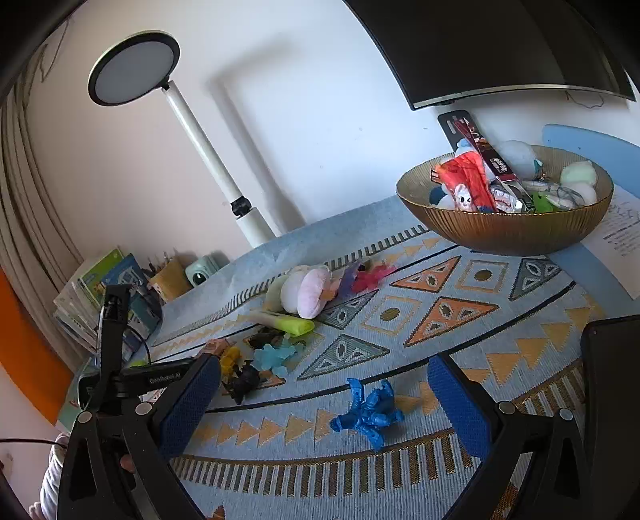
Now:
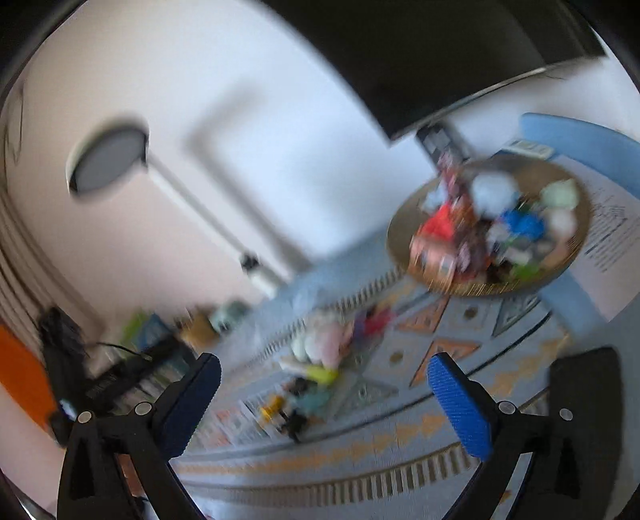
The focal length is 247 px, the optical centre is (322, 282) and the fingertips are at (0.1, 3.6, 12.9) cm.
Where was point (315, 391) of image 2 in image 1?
[280, 345]
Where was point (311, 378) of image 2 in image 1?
[278, 327]
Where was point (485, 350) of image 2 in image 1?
[502, 312]
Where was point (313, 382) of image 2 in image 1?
[280, 333]
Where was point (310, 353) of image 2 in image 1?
[285, 300]
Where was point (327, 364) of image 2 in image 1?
[303, 314]
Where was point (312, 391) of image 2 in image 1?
[277, 344]
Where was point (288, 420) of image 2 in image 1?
[240, 375]
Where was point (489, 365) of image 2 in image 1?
[508, 328]
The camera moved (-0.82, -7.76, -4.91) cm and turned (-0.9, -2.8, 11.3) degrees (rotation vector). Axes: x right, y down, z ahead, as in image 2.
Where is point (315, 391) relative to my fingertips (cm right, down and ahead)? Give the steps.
In image 1: (280, 345)
Lens distortion: too large to triangulate
Depth by eye ≈ 30.3 cm
Right of the camera ≈ -1.0 cm
Down from the camera ≈ 14.5 cm
From the fingertips = (right, down, depth) − fingertips = (-1.0, 14.5, 30.3) − (0.1, 3.6, 12.9) = (-1.1, 10.9, 17.4) cm
Between the fingers? no
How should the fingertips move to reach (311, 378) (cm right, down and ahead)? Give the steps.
In image 1: (278, 327)
Lens distortion: too large to triangulate
Depth by eye ≈ 33.1 cm
Right of the camera ≈ -1.6 cm
Down from the camera ≈ 13.6 cm
From the fingertips = (right, down, depth) − fingertips = (-1.6, 13.6, 33.1) − (0.1, 3.6, 12.9) = (-1.7, 10.0, 20.2) cm
Between the fingers? no
